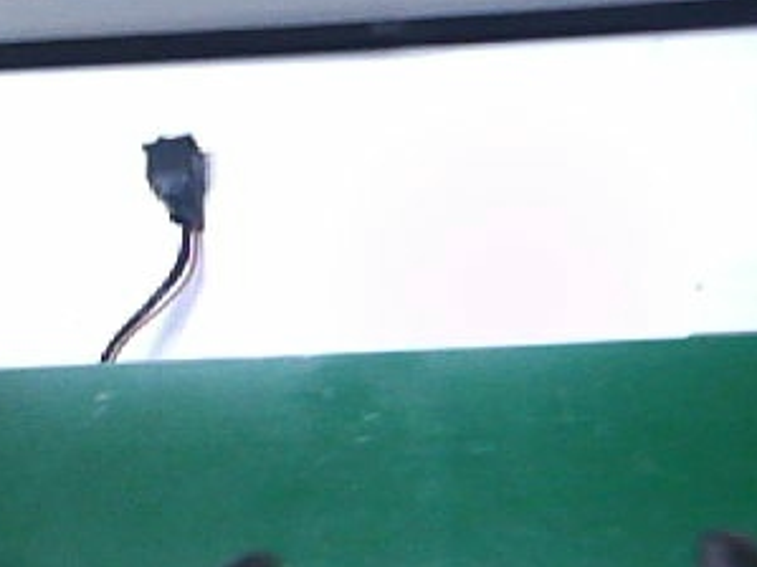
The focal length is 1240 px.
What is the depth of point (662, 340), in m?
0.350
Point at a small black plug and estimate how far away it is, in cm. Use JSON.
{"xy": [178, 170], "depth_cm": 48.1}
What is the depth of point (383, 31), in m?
0.519
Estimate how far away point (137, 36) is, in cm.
54.0
